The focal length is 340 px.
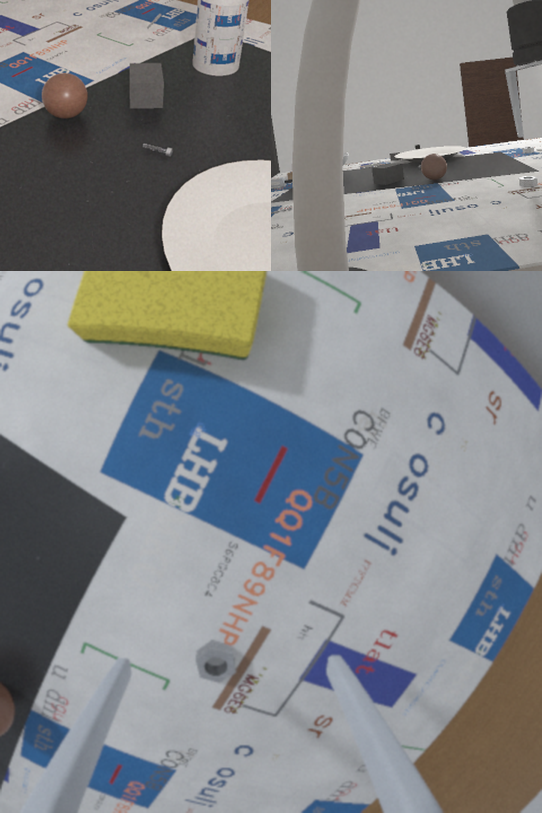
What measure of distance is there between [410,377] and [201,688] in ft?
0.91

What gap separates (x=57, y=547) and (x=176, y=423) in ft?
0.38

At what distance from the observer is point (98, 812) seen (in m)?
0.26

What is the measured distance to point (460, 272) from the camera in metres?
0.19

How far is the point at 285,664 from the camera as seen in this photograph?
0.24m

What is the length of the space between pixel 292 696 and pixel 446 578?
0.16 m

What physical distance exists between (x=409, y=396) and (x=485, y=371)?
9.1 centimetres

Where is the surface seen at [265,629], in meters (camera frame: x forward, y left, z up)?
(0.233, 0.003, -0.062)

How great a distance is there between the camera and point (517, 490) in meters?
0.25

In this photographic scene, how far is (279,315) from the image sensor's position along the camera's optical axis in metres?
0.19

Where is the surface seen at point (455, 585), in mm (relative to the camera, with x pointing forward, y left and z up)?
(255, -156, -35)

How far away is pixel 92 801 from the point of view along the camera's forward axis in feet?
0.84

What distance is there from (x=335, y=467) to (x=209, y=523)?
89mm

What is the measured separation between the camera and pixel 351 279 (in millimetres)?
187

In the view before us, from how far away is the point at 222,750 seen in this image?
256 mm

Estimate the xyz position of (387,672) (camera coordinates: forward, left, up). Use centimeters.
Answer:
(26.3, -10.2, -10.9)

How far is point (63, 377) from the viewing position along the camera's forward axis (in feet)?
0.56
